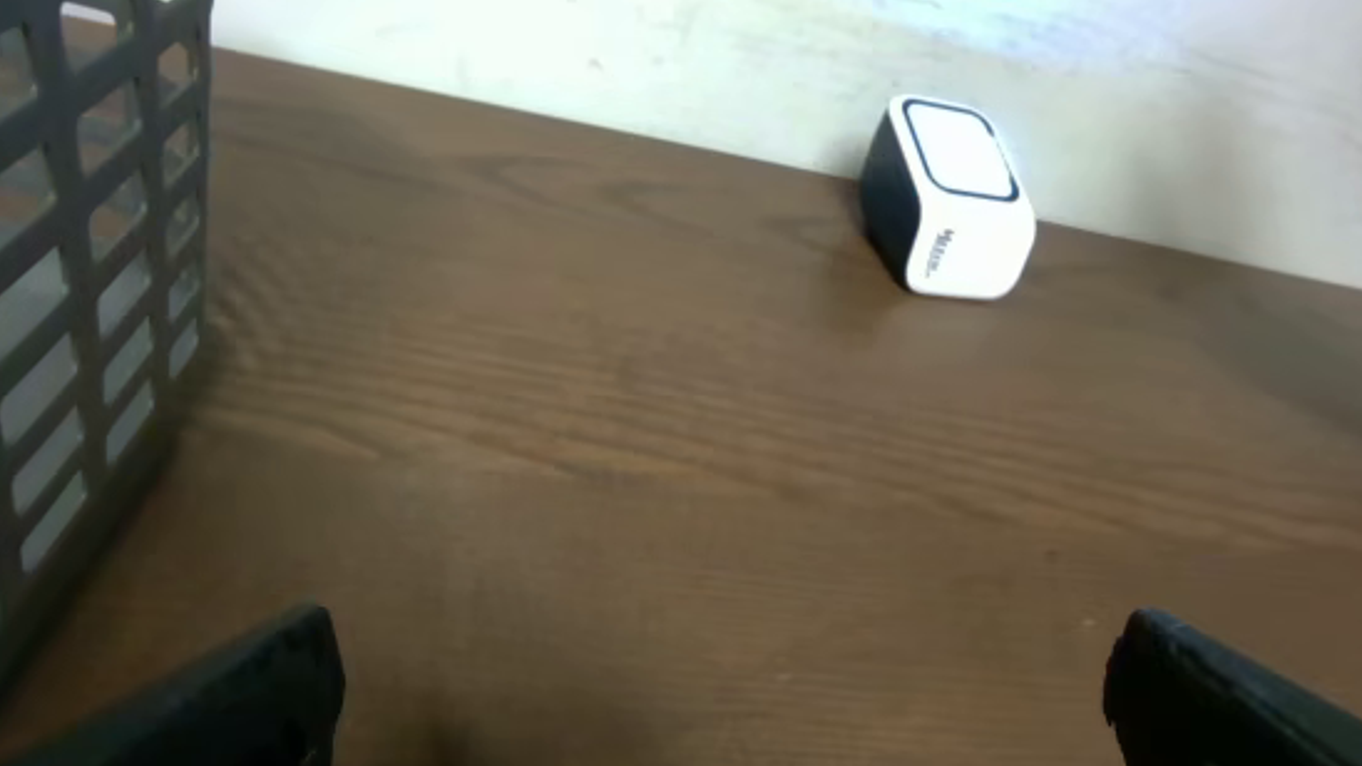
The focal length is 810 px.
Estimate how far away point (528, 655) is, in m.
0.26
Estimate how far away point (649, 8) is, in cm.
53.6
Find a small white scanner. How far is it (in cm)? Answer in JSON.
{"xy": [948, 212], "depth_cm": 48.2}
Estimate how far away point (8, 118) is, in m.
0.15
